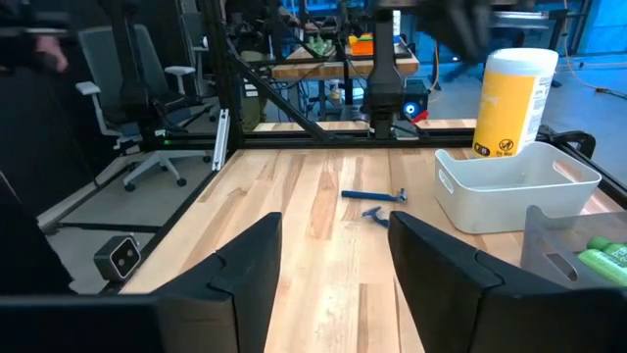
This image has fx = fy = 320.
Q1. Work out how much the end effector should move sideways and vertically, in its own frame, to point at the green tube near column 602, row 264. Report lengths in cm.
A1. 32.4 right / 16.9 down

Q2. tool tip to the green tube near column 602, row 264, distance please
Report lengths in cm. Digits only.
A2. 42.2

